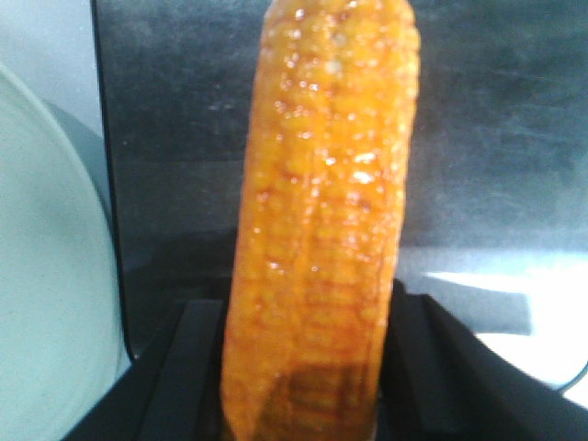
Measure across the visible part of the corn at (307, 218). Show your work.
Real size: about 3.3 cm
Opposite edges: (240, 211), (400, 229)
Size in the image = sqrt((400 - 240)^2 + (229 - 211)^2) = 161 px
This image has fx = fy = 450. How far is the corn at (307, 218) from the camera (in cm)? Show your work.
Distance = focal length * real size / size in the image = 450 * 3.3 / 161 = 9.2 cm
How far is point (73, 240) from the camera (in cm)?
16.9
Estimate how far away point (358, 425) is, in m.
0.089
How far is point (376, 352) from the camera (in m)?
0.090
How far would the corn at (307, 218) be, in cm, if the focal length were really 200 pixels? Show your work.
Distance = focal length * real size / size in the image = 200 * 3.3 / 161 = 4.1 cm
